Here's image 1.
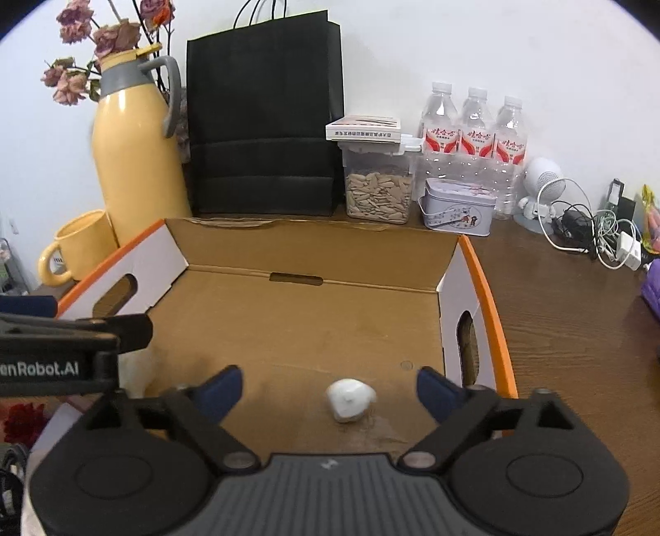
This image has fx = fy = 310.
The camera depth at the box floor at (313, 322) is 27.5 centimeters.
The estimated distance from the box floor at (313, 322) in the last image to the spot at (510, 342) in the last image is 18.5 centimeters.
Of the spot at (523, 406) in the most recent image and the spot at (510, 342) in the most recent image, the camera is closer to the spot at (523, 406) in the most recent image.
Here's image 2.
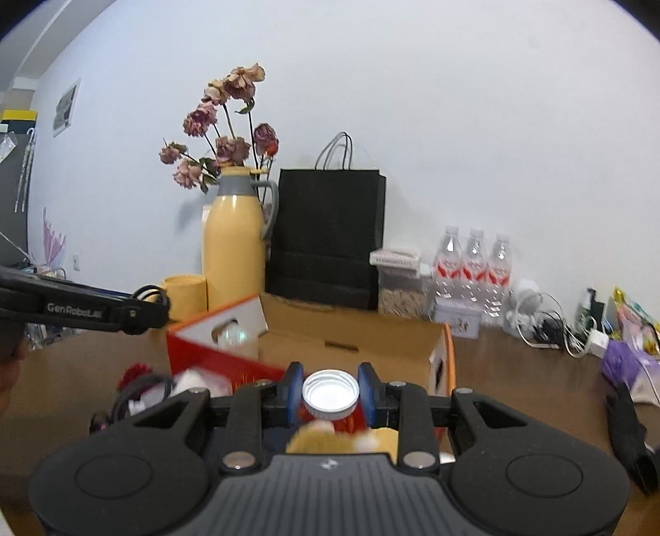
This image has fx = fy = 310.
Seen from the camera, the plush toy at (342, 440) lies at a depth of 21.4 centimeters.
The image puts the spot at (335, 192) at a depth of 65.1 centimeters.
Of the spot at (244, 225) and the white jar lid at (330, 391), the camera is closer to the white jar lid at (330, 391).
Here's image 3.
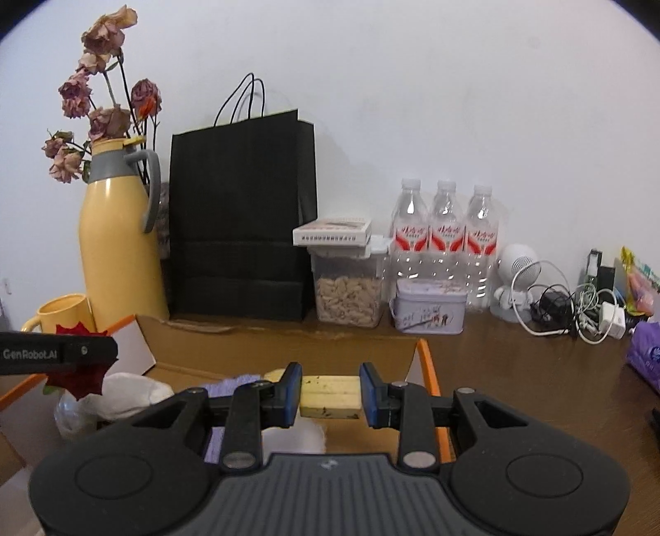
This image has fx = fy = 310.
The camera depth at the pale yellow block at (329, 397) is 11.8 centimeters.
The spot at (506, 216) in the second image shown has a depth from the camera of 63.1 centimeters.
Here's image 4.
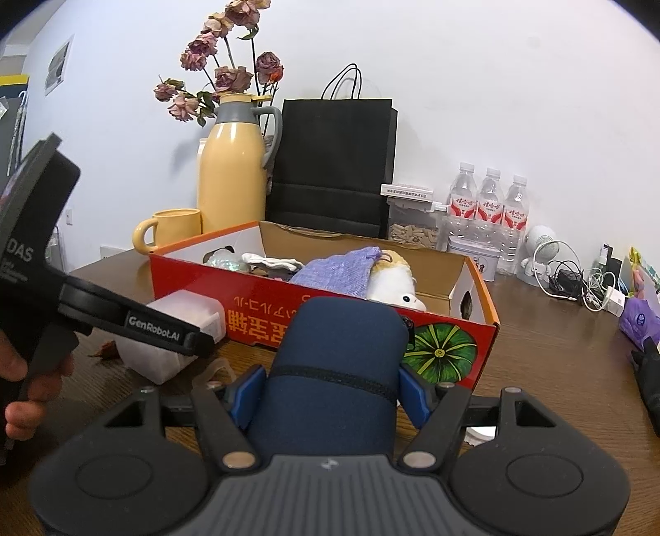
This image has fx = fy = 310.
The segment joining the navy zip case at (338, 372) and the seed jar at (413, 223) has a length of 50.4 centimeters.
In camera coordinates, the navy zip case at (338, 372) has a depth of 12.3 centimeters.
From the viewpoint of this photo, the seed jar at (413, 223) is 56.9 centimeters away.
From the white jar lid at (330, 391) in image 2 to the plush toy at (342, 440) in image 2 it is 10.9 centimeters.
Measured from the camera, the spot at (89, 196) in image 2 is 112.5 centimeters away.
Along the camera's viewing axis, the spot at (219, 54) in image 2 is 75.9 centimeters out.
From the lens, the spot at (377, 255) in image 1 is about 29.1 centimeters away.
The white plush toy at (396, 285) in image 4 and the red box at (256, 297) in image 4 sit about 13.2 centimeters from each other.
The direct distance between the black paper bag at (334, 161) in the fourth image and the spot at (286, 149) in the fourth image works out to 12.1 centimeters.
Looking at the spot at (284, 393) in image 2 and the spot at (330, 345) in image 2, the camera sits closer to the spot at (284, 393) in image 2.
